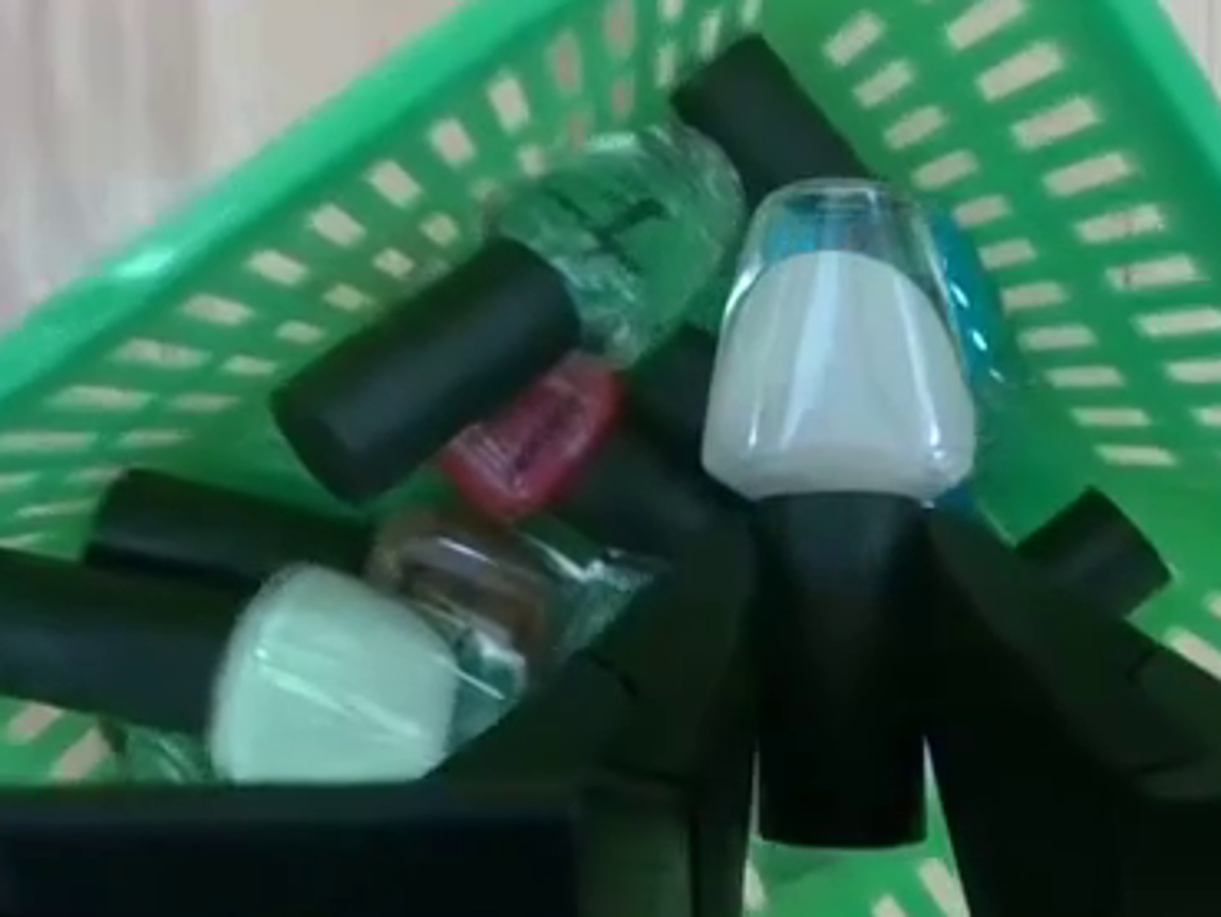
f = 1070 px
Wider than 3 cm? I mean the black cap at x=440, y=364. Yes or no? -> No
To pick up the dark cap at x=176, y=526, how wide is it across (cm)? -> 1.1
Depth reading at the dark cap at x=176, y=526 (cm)? -> 12.5
